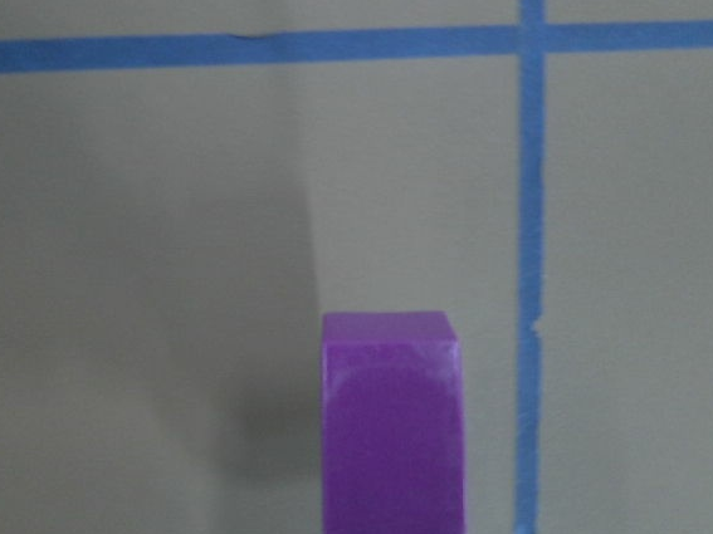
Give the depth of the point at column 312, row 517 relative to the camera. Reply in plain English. It's roughly 21.7 cm from the lens.
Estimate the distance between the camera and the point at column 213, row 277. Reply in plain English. I'd say 19.8 cm.
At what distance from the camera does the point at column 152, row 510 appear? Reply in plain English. Approximately 20.6 cm.
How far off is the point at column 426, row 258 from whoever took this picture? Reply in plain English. That's 21.0 cm.
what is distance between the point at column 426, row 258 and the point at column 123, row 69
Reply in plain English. Looks like 11.8 cm.
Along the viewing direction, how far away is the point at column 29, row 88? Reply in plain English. I'd estimate 18.0 cm.
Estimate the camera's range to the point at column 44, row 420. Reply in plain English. I'd estimate 19.6 cm.
